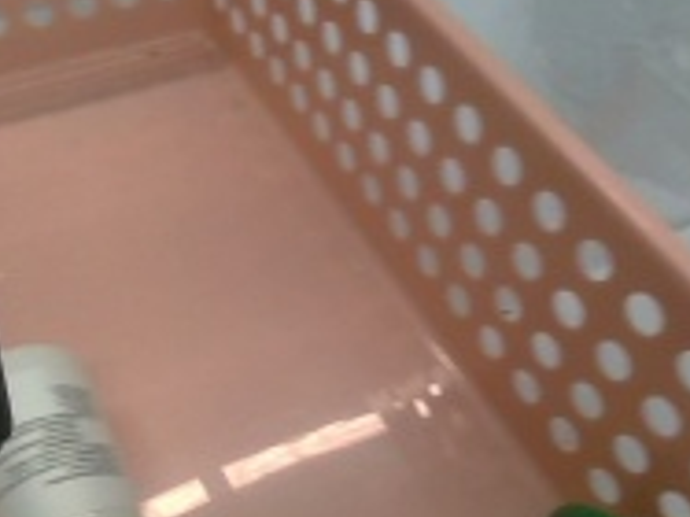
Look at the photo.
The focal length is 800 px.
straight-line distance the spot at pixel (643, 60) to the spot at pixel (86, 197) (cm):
21.7
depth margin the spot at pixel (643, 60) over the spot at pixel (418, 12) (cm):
12.9
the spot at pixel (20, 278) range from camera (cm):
23.1
